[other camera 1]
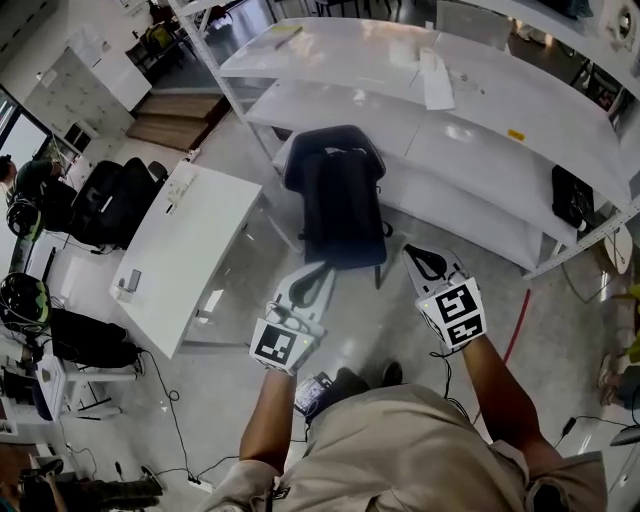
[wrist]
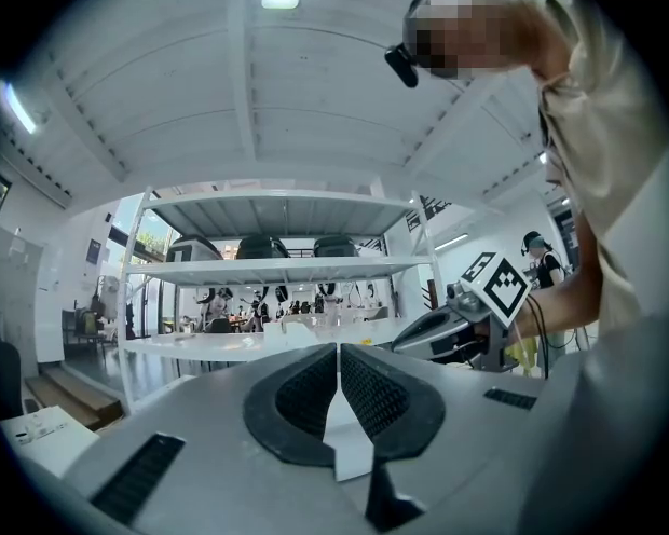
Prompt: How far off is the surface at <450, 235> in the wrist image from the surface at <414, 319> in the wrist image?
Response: 13.8 feet

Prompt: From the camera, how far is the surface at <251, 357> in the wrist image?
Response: 2.1 feet

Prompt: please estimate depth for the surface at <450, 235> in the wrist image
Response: 13.9 feet

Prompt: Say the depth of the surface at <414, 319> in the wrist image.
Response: 4.5 feet

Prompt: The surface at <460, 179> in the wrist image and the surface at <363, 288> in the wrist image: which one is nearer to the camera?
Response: the surface at <460, 179> in the wrist image

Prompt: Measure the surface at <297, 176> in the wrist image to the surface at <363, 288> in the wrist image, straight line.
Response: 10.8 feet

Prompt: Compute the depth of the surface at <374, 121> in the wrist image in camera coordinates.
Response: 4.3 feet

